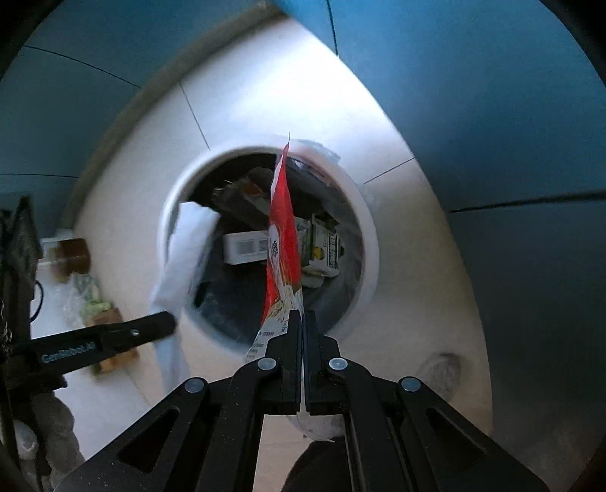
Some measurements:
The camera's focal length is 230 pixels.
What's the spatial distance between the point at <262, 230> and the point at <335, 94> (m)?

Close to 0.351 metres.

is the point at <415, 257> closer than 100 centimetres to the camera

Yes.

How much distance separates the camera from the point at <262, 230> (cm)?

That's 34.5 centimetres.

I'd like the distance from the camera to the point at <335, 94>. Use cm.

Around 41.8 centimetres.

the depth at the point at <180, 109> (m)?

0.510 metres, roughly.

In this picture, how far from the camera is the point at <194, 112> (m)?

I'd estimate 0.501 metres.

